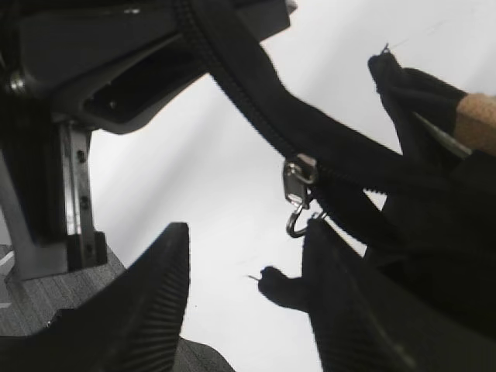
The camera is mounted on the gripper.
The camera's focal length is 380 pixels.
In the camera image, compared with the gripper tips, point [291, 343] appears lower.
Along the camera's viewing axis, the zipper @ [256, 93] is 103mm out.
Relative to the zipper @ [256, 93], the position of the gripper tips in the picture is lower.
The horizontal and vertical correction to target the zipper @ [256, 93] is 3mm right and 50mm up.
